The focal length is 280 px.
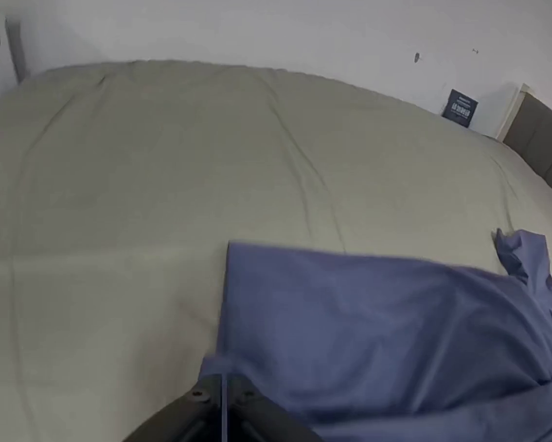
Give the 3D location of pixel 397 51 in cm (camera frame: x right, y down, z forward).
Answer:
(48.8, -65.4, 89.5)

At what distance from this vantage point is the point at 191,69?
2.592 feet

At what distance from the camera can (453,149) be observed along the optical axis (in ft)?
2.53

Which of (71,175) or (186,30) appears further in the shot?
(186,30)

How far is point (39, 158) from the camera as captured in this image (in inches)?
12.47

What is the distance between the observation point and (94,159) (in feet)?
1.10

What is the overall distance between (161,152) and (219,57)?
27.89 inches

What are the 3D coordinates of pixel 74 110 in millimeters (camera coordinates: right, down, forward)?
(-410, -254, 455)

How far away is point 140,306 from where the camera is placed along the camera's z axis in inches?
8.03

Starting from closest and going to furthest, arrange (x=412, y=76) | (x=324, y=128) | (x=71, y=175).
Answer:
(x=71, y=175) → (x=324, y=128) → (x=412, y=76)

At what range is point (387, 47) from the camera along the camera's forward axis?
887 mm

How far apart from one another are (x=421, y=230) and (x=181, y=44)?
3.130 ft

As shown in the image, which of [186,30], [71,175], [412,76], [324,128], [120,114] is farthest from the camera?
[412,76]

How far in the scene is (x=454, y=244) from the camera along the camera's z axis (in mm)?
380

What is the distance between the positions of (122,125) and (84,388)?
16.95 inches

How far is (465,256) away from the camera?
36.6cm

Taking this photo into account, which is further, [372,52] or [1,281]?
[372,52]

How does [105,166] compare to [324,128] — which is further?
[324,128]

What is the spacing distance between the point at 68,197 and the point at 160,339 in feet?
0.73

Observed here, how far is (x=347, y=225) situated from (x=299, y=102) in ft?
1.48

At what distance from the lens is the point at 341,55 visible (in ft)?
2.98

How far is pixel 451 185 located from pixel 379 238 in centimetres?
34.3

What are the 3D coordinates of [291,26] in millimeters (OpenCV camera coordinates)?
(84, -685, 833)
